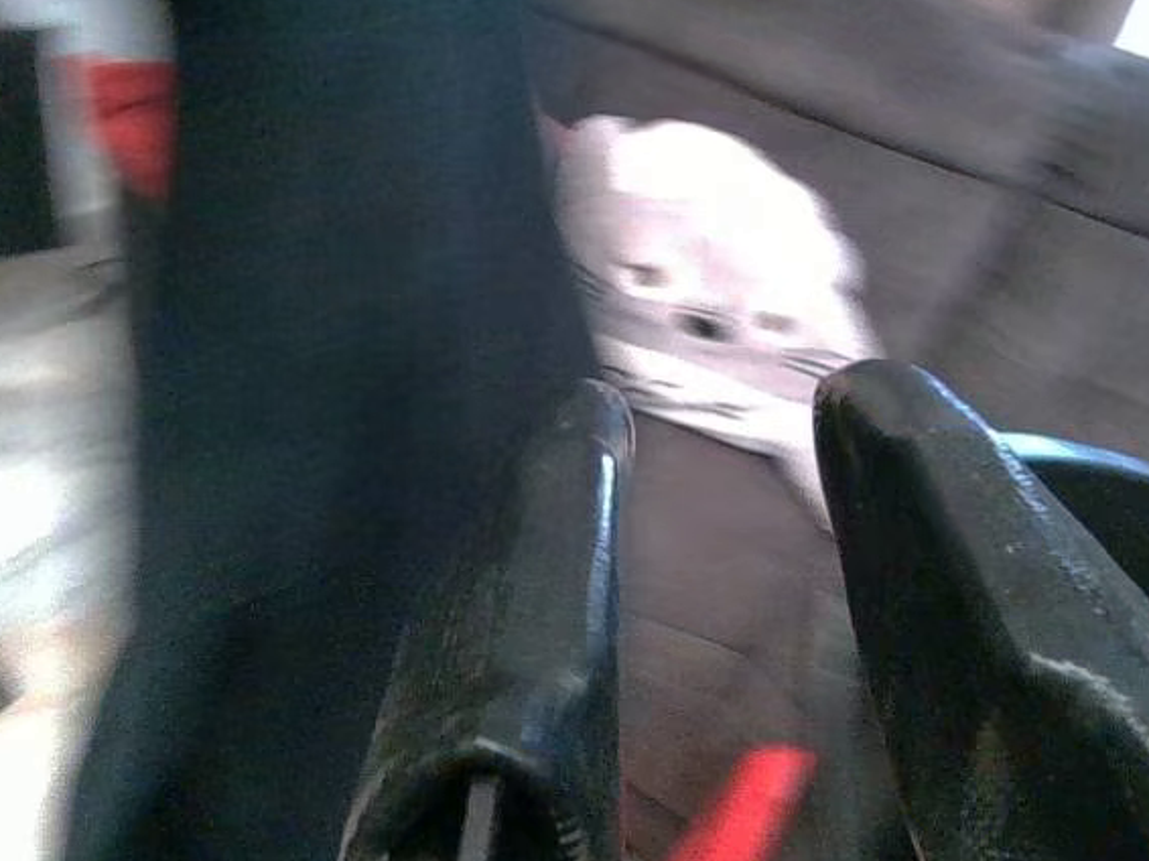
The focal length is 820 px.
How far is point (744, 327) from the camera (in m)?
0.750
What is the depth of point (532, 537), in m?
0.064
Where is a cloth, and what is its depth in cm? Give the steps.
Position in the image: (719, 271)
Opposite edges: (644, 410), (788, 179)
Size in the image = √((788 - 644)² + (410 - 179)²) = 272 px
Physical size ≈ 25.3 cm
Depth = focal length · physical size / size in the image = 820 · 25.3 / 272 = 76.3 cm
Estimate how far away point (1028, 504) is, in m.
0.065
